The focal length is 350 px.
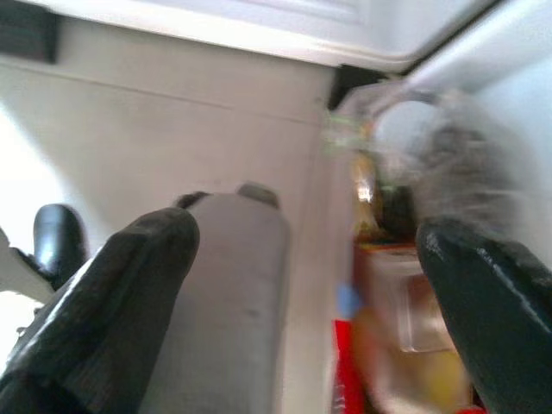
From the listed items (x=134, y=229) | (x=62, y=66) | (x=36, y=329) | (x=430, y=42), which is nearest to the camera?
(x=36, y=329)

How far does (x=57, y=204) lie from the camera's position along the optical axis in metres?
0.55

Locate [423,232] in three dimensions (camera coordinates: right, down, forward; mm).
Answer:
(42, 8, 99)

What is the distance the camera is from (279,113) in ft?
1.80

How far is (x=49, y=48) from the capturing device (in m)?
0.53

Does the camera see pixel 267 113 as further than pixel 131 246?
Yes

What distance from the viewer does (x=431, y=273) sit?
3.76 inches

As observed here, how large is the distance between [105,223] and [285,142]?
0.32 meters

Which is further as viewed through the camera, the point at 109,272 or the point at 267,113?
the point at 267,113

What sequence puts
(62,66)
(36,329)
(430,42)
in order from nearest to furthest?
(36,329)
(430,42)
(62,66)

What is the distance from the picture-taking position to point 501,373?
70 mm

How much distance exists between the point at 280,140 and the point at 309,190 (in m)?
0.09

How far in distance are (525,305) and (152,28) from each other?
58.8 cm

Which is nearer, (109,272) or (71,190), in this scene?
(109,272)

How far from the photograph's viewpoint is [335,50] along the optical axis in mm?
497

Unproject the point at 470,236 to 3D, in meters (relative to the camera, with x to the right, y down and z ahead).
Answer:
(0.045, 0.008, 0.080)

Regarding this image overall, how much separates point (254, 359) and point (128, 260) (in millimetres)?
53

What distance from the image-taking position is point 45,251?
0.50m

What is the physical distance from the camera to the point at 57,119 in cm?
54.2

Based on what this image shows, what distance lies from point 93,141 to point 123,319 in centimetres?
56.5

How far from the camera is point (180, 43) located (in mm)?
537

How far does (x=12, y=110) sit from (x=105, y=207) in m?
0.21

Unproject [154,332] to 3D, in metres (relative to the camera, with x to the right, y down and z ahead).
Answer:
(-0.026, 0.028, 0.075)
